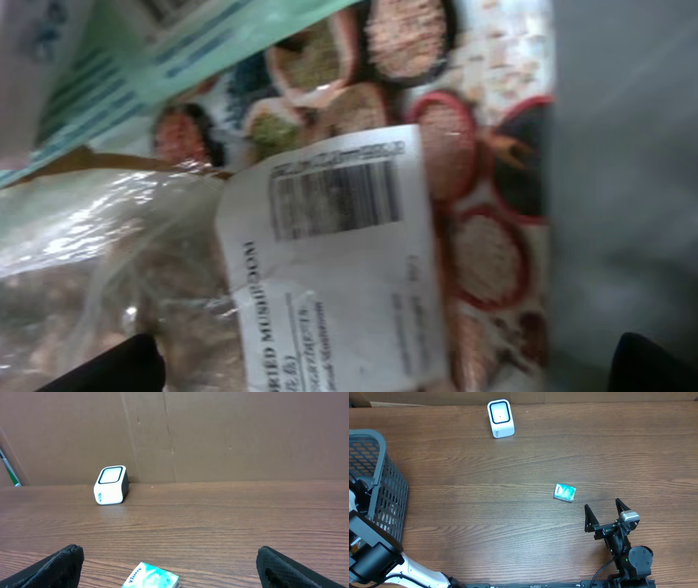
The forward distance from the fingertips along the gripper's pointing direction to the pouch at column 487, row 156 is 1.5 cm.
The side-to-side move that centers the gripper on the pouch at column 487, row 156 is 2.6 cm to the right.
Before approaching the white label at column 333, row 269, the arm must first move 0.5 cm to the left and 1.9 cm up.
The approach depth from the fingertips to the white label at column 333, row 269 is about 0.5 cm.
